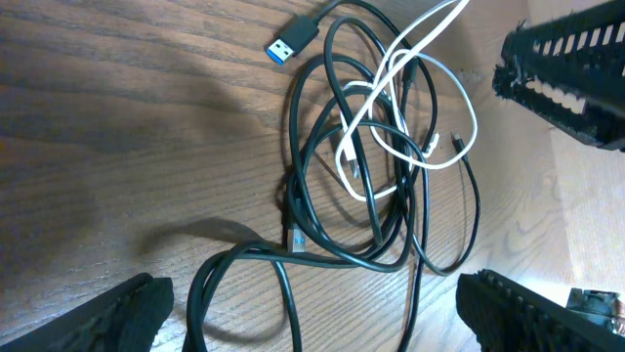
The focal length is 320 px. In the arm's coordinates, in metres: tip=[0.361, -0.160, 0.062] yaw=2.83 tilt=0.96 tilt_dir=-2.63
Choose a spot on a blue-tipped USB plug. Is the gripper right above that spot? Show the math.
Blue-tipped USB plug: pixel (300, 32)
Spot straight below the gripper: (211, 270)
Error right in the picture ≈ 0.046 m
Error up in the picture ≈ 0.138 m
Picture right, in the arm's axes = (cos(yaw), sin(yaw)) = (cos(2.83), sin(2.83)) = (-0.952, 0.307)
Picture up, in the arm's axes = (-sin(yaw), cos(yaw)) = (-0.307, -0.952)
Move = error right × picture right + error up × picture up = 0.046 × (-0.952, 0.307) + 0.138 × (-0.307, -0.952) = (-0.086, -0.117) m
Target = tip + move = (0.361, -0.160) + (-0.086, -0.117) = (0.275, -0.277) m
Length of the move = √((-0.086)² + (-0.117)²) = 0.145 m
Lined up (within 0.02 m)? 0.145 ≥ 0.02, so no
